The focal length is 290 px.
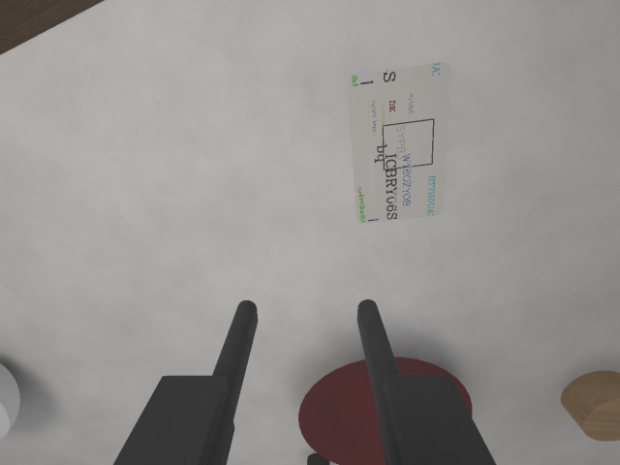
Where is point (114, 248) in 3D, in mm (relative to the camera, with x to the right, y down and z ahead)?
(-135, 11, 203)

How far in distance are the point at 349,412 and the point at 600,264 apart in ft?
0.72

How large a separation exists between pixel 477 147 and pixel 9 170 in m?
0.28

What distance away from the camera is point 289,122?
0.551 feet

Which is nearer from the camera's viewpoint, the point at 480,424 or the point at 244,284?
the point at 244,284

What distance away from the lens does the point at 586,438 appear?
0.892 ft

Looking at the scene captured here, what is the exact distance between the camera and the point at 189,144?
0.571ft

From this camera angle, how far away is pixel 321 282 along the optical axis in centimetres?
21.0

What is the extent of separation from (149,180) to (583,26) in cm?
25.0

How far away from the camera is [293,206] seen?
0.19m

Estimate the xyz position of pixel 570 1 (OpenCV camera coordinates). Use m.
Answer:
(0.127, -0.113, 0.143)

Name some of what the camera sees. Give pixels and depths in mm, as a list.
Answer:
- plate (353,414): 259 mm
- cylinder (595,404): 224 mm

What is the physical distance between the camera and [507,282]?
207mm

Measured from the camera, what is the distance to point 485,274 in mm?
205

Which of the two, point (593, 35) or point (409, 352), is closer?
point (593, 35)

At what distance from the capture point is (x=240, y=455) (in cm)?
29.3

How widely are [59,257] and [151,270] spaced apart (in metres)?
0.06

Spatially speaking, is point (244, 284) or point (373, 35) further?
point (244, 284)
